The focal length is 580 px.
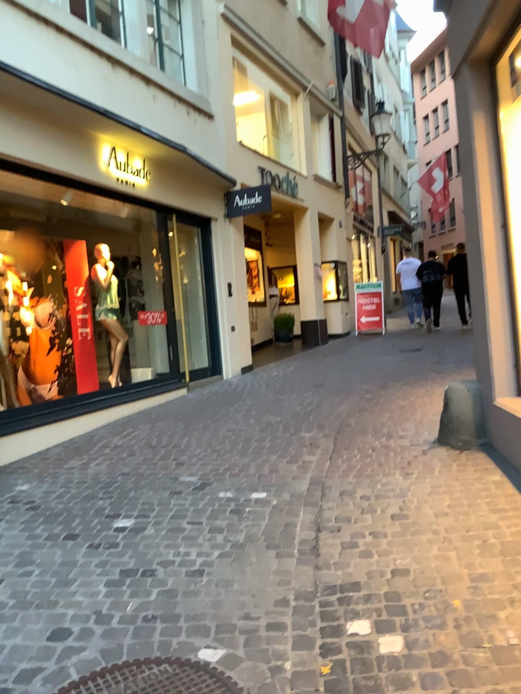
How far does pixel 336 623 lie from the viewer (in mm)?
2219

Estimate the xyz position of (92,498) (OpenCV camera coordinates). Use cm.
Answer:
(-107, 103, 372)

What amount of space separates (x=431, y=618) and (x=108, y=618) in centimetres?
127

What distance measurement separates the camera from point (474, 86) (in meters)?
3.76

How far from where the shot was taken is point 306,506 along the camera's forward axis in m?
3.41

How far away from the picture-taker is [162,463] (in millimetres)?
4453

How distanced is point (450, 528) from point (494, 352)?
54.9 inches

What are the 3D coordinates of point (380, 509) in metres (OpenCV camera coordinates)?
(0.68, 0.96, 3.27)

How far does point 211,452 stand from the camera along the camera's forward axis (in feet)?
15.3

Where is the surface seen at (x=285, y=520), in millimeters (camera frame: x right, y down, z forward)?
(143, 1014, 3238)

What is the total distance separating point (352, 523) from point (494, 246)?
2004 millimetres

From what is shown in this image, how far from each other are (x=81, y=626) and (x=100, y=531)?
92 cm

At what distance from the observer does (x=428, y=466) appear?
153 inches

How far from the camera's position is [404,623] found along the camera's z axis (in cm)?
217

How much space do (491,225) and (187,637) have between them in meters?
3.03

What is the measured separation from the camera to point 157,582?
2.60 m

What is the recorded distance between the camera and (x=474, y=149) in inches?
151
